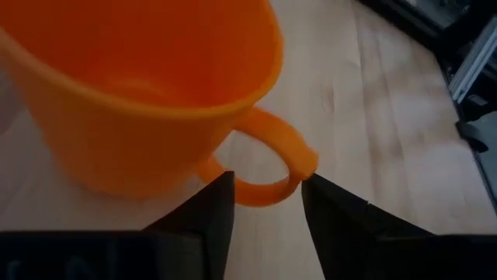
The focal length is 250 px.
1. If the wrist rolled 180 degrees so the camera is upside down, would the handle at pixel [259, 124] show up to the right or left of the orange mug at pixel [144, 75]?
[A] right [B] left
[B] left
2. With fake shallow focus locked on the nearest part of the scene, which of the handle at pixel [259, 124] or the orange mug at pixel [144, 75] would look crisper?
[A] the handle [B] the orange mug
[A] the handle
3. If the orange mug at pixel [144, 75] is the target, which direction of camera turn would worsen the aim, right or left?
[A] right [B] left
[A] right
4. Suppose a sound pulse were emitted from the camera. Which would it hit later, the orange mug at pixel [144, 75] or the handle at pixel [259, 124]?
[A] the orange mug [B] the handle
[A] the orange mug
